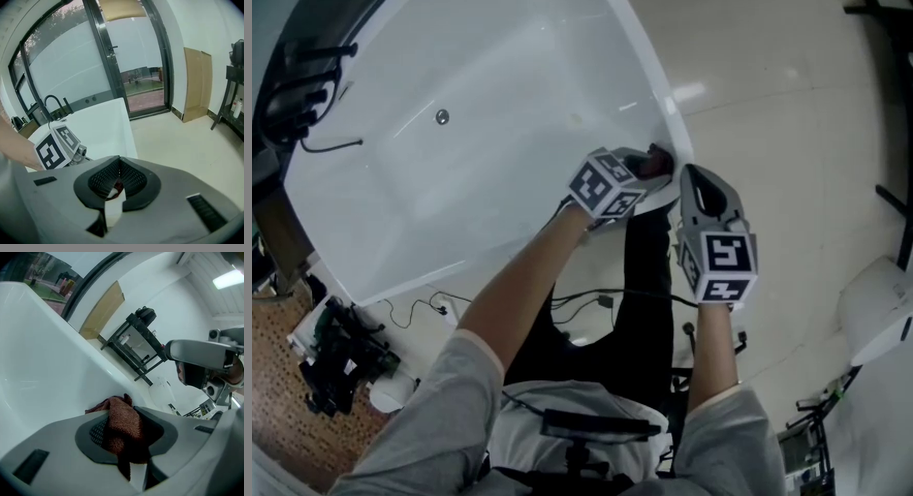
The z-distance from the camera to the surface at column 110, row 335 is 1.4 meters.
A straight line from the surface at column 186, row 389 to the surface at column 105, row 319 would be 2.9 meters long.
The distance between the camera and the surface at column 186, row 389 comes out to 1.8 meters.
From where the picture was taken, the surface at column 105, row 319 is about 1.1 meters away.
From the viewpoint of this photo, the surface at column 96, row 331 is 1.2 meters away.
From the surface at column 170, row 355 to the surface at column 110, row 335 it is 1.5 meters.
In terms of distance to the camera, between the surface at column 170, row 355 and the surface at column 183, row 399 the larger belongs to the surface at column 183, row 399.
In the real scene, the surface at column 137, row 362 and the surface at column 183, row 399 are separated by 2.4 meters, point to point.
